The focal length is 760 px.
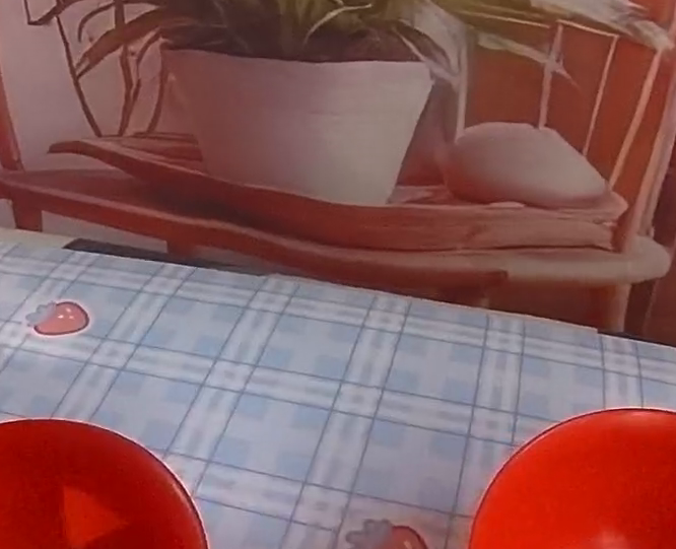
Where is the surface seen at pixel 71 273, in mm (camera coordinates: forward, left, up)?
(353, 128, 2)

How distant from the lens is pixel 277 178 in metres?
0.428

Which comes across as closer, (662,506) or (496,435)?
(662,506)

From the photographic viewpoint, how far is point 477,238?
1.412ft

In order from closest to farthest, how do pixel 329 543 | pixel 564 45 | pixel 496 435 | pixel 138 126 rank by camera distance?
pixel 329 543, pixel 496 435, pixel 564 45, pixel 138 126

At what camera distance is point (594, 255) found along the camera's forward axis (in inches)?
16.78

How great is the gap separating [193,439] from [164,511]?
8.7cm

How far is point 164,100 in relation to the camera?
416 millimetres

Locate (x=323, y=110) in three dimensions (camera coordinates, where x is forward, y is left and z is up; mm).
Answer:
(397, 6, 87)

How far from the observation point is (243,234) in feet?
1.511

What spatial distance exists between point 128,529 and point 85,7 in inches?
11.87

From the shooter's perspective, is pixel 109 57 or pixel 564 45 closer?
pixel 564 45

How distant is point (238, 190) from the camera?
442 millimetres

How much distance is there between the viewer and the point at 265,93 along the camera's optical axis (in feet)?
1.305

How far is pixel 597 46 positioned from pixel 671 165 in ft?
0.266

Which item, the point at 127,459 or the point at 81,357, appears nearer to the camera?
the point at 127,459

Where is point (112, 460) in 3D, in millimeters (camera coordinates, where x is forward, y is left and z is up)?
(197, 62, -51)

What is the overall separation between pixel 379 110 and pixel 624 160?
0.442ft

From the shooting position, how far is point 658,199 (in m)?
0.398

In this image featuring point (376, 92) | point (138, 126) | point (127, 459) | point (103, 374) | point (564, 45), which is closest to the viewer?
point (127, 459)

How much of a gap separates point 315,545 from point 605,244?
26.9cm

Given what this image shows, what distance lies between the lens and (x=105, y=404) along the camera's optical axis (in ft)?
0.920

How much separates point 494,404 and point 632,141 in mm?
184
